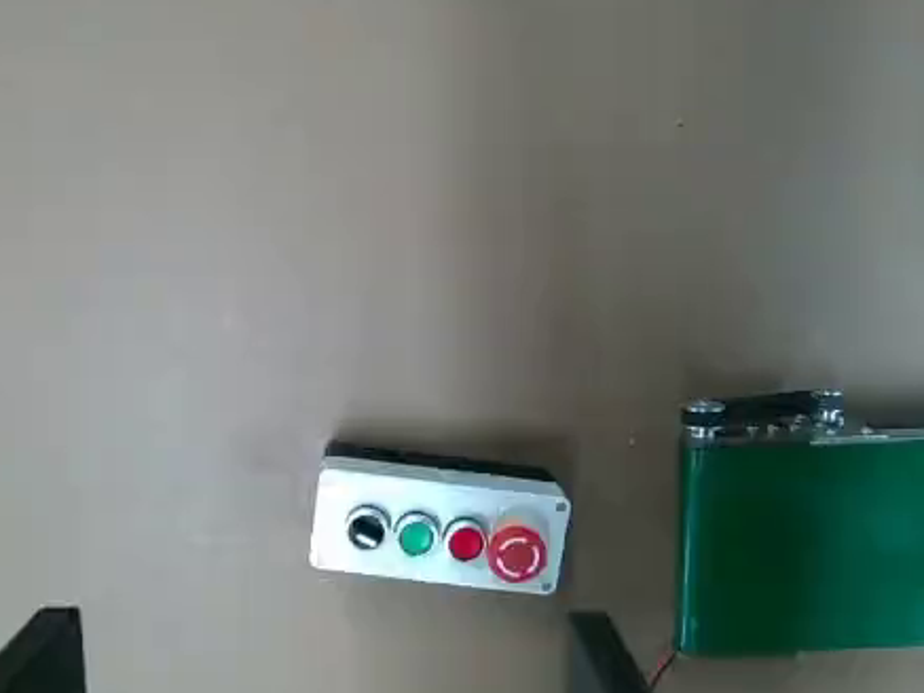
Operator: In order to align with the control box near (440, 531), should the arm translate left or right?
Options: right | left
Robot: right
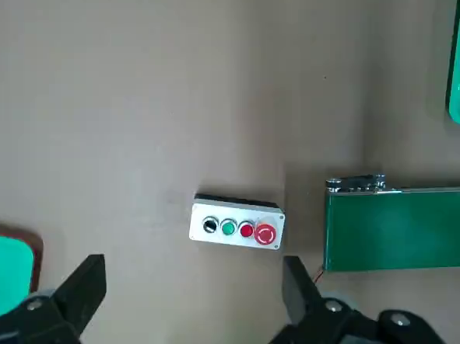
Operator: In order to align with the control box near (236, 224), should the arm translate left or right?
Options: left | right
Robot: right
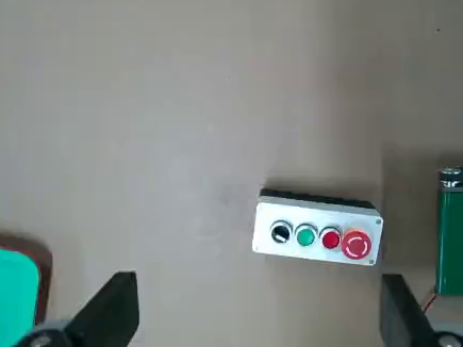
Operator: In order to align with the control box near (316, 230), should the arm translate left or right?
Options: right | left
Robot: right
